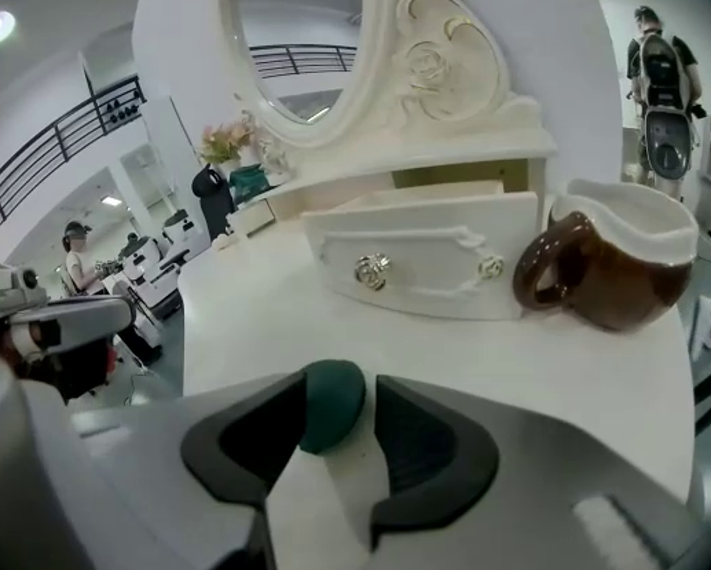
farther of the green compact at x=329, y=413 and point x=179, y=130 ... Point x=179, y=130
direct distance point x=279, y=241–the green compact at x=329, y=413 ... 363 mm
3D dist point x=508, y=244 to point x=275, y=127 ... 573 mm
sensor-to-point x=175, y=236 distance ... 2034 mm
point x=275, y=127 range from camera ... 421 mm
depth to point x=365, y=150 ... 333 mm
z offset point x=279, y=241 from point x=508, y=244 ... 306 mm
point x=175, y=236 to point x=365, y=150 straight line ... 2869 mm
